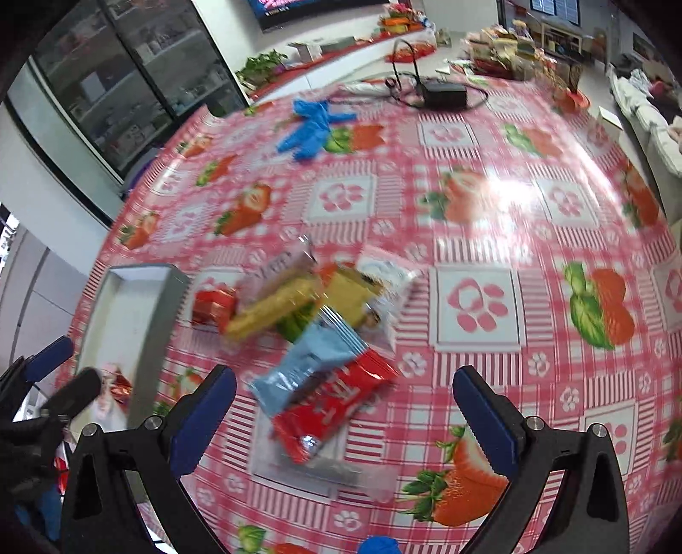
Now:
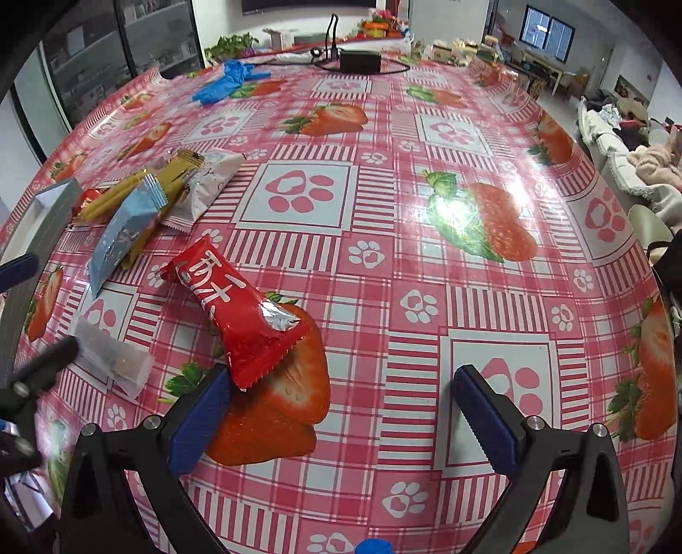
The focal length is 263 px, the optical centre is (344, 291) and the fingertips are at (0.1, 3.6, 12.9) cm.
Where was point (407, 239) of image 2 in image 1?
[561, 346]
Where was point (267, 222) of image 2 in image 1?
[462, 343]
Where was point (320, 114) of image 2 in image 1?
[452, 187]
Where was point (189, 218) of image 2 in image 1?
[388, 349]
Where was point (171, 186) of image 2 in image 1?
[355, 314]
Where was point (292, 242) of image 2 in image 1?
[488, 362]
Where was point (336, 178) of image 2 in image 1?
[504, 287]
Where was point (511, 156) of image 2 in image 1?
[612, 222]
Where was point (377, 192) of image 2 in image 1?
[536, 301]
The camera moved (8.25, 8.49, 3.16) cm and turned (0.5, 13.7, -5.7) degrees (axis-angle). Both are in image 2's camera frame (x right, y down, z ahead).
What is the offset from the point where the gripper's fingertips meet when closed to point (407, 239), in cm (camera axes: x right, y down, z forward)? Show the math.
Match in image 1: (561, 346)
Lens distortion: too large to triangulate
Depth ≈ 14.3 cm
Right of the camera ≈ 3.6 cm
Down from the camera ≈ -2.9 cm
From the fingertips = (right, down, depth) - fingertips = (3.6, -2.9, 14.3) - (0.1, 3.6, 12.9) = (3.5, -6.5, 1.4) cm
Between the fingers? no
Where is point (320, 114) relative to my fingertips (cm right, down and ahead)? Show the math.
Match in image 1: (452, 187)
Lens distortion: too large to triangulate
Depth ≈ 22.0 cm
Right of the camera ≈ -2.3 cm
Down from the camera ≈ -17.8 cm
From the fingertips = (right, down, depth) - fingertips = (-2.3, -17.8, 22.0) - (0.1, 3.6, 12.9) = (-2.4, -21.4, 9.1) cm
Between the fingers? no
